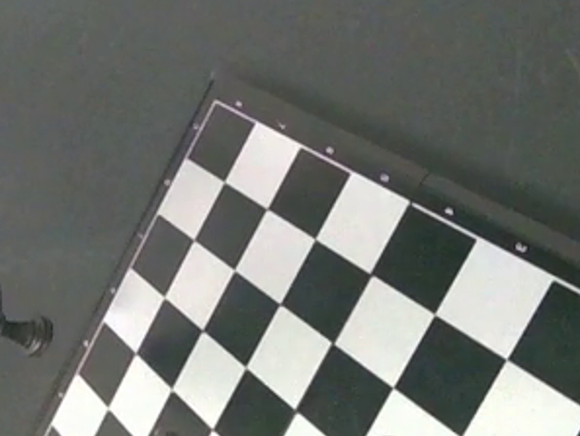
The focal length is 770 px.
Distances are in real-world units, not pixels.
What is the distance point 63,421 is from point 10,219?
160 millimetres

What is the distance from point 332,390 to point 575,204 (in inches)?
4.49

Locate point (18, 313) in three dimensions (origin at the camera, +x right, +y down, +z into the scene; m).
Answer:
(-0.167, 0.059, 0.463)

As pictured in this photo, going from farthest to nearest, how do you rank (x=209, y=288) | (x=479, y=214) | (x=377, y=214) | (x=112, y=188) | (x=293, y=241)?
(x=112, y=188) → (x=209, y=288) → (x=293, y=241) → (x=377, y=214) → (x=479, y=214)

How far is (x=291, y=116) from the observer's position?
34.9cm

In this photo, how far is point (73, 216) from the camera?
45.3 centimetres

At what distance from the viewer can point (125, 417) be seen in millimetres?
364

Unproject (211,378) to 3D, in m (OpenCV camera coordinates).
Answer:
(-0.035, 0.071, 0.339)

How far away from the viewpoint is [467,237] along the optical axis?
0.283 metres

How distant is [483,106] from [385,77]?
0.167 ft

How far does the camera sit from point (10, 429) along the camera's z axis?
0.441 meters

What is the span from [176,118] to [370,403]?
20.2cm

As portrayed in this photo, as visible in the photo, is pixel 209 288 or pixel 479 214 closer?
pixel 479 214

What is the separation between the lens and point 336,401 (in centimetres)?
29.8

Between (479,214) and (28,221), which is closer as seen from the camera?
(479,214)

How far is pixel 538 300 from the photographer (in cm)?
26.2

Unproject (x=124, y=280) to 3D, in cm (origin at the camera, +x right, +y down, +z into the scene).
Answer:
(-8.5, 3.2, 38.9)

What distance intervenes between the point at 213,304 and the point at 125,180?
0.118m

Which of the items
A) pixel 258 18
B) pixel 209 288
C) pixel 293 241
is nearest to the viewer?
pixel 293 241

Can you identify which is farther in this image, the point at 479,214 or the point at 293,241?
the point at 293,241

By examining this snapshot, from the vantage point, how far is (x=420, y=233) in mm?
295

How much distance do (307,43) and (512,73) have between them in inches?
4.27

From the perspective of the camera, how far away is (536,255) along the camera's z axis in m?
0.266
